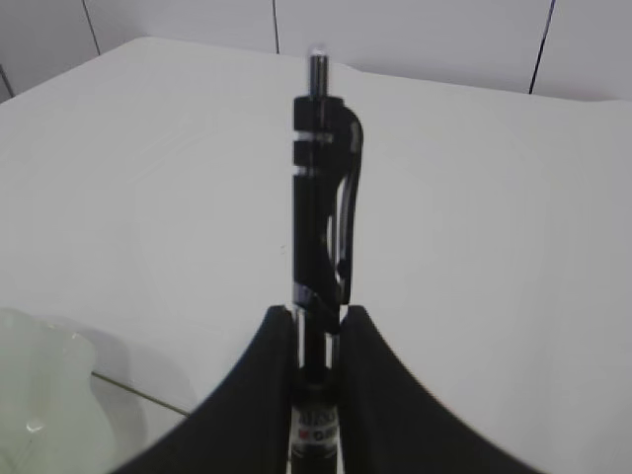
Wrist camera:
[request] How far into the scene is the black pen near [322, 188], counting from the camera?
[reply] 10.5 centimeters
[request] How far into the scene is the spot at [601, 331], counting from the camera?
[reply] 36.3 centimeters
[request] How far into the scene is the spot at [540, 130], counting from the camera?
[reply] 59.8 centimeters
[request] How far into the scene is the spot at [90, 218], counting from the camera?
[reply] 48.7 centimeters
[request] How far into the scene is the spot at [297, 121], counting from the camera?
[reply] 10.5 centimeters
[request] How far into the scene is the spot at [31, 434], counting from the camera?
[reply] 30.5 centimeters
